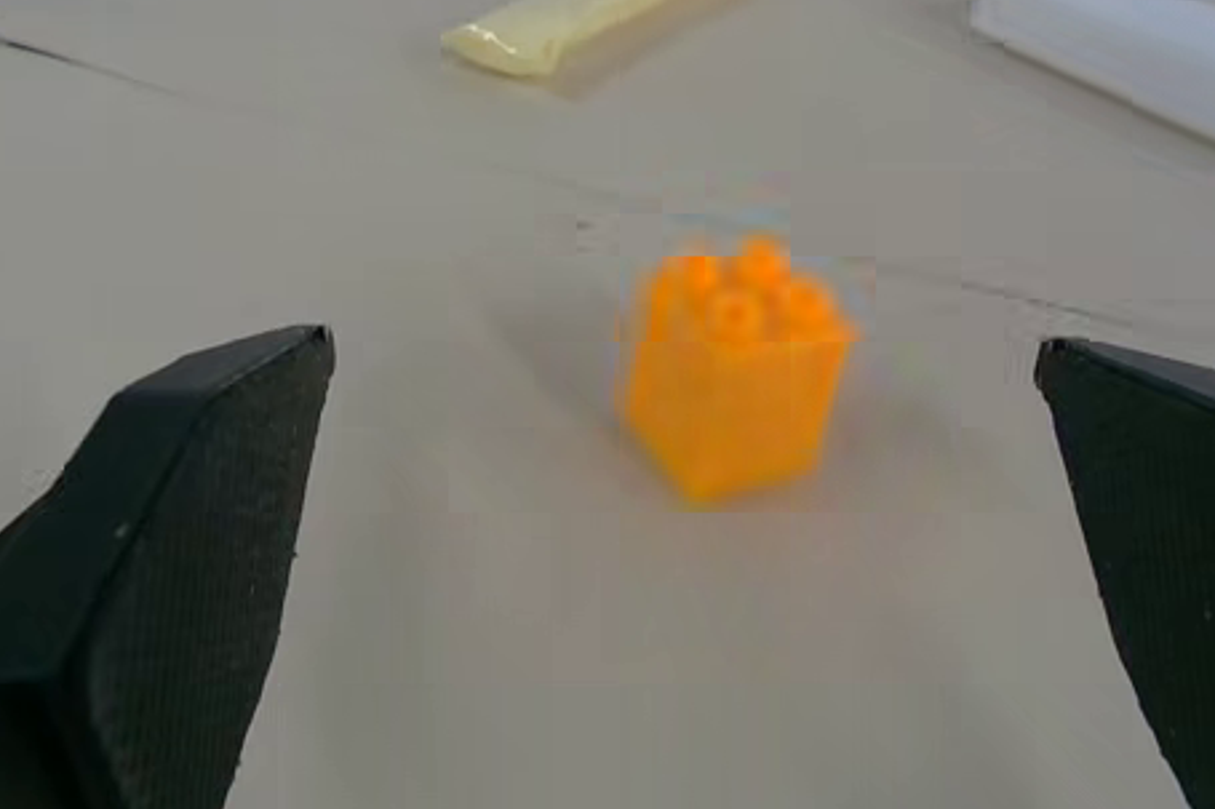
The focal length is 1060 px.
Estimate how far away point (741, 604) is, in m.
0.193
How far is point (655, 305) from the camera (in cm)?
21.5
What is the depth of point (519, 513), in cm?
20.5
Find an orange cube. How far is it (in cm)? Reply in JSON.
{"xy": [730, 391], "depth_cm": 20.0}
